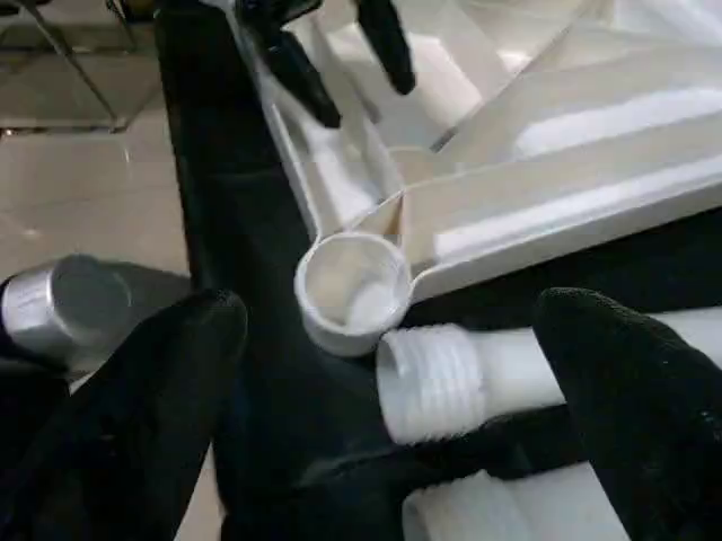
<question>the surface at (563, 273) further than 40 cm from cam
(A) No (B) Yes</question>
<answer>A</answer>
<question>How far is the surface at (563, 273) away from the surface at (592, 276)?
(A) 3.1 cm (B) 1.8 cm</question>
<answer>B</answer>
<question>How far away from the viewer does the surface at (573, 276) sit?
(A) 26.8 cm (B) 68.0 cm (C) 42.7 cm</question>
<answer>A</answer>
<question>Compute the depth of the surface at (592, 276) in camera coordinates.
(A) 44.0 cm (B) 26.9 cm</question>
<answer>B</answer>
